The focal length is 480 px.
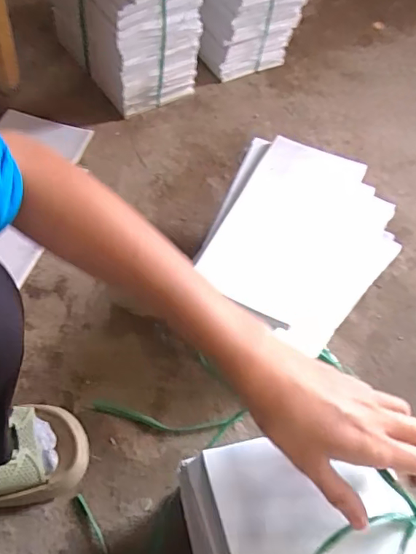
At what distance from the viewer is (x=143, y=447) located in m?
0.584

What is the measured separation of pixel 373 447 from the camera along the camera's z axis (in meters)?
0.304

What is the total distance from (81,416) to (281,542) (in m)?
0.317

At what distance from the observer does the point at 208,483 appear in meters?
0.363

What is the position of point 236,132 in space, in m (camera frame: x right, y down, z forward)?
(0.049, -0.272, 0.891)

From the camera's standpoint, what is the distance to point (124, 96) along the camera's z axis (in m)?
0.820

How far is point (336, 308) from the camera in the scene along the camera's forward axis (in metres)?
0.696

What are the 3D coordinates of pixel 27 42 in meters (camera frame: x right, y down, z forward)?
(-0.401, -0.522, 0.991)

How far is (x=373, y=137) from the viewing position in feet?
3.060

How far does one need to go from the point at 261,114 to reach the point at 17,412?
68.7cm

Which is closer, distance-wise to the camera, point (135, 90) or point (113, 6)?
point (113, 6)

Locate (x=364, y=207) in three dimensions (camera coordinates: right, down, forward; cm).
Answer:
(21.6, -10.3, 70.5)

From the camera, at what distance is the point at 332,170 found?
68.6cm

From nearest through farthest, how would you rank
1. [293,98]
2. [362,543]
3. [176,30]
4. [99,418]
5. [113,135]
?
[362,543], [99,418], [176,30], [113,135], [293,98]

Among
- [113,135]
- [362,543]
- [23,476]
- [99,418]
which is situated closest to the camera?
[362,543]

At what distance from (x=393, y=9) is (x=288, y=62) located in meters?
0.373

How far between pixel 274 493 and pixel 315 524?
0.108 ft

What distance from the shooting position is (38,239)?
0.315 m

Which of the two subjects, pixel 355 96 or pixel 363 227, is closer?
pixel 363 227

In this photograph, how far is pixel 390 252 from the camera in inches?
29.44

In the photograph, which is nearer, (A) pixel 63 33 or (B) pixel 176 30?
(B) pixel 176 30

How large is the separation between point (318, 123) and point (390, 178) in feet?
0.551

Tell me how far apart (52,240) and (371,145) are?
0.767m
